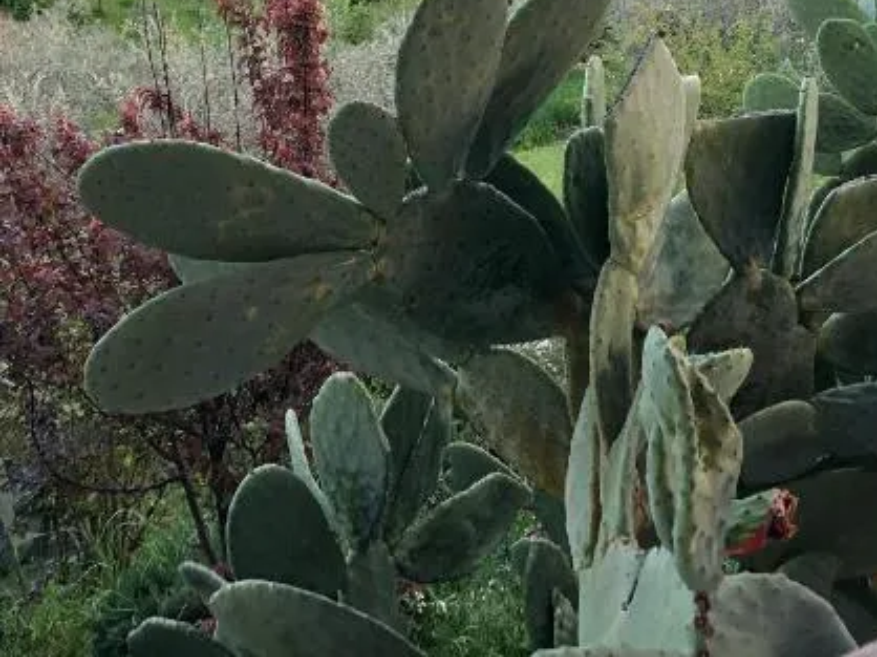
I need the width of the leaf located at (219, 204).
=> My estimate is 0.13 metres.
What length does the leaf located at (219, 204) have?
=> Looks like 0.37 metres.
The cactus cluster located at (349, 525) to the prickly pear cactus located at (370, 240), how far?
=> 0.63 metres or so.
